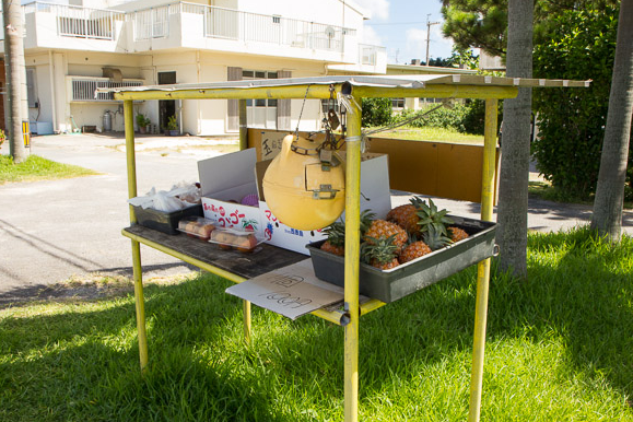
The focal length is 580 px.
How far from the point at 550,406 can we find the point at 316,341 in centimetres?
129

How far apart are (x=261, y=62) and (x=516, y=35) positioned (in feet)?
62.8

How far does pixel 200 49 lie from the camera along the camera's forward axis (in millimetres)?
19641

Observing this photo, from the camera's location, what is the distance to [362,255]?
6.12ft

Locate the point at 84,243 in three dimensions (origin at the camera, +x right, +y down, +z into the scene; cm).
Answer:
(-258, 36, 645)

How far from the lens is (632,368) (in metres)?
3.10

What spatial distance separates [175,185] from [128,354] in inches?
40.5

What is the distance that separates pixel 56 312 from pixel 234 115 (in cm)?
1832

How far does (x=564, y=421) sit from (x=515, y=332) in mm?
896

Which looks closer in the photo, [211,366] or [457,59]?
[211,366]

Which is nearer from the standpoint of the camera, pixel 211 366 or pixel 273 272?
pixel 273 272

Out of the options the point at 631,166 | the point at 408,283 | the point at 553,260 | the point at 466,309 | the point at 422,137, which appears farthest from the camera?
the point at 422,137

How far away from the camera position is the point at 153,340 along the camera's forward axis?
3502mm

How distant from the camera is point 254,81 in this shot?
2119 millimetres

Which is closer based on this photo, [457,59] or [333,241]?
[333,241]

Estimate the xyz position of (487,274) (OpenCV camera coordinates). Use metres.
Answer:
(0.69, 0.26, 2.34)

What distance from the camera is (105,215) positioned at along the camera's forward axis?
25.9 feet

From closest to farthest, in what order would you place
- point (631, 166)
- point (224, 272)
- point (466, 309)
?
1. point (224, 272)
2. point (466, 309)
3. point (631, 166)

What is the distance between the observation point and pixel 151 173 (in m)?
11.7

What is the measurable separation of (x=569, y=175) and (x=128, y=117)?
7726 millimetres

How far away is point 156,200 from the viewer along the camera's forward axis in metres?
2.93

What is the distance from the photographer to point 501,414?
103 inches

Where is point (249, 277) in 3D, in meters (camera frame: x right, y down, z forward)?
(-0.25, 0.25, 2.17)
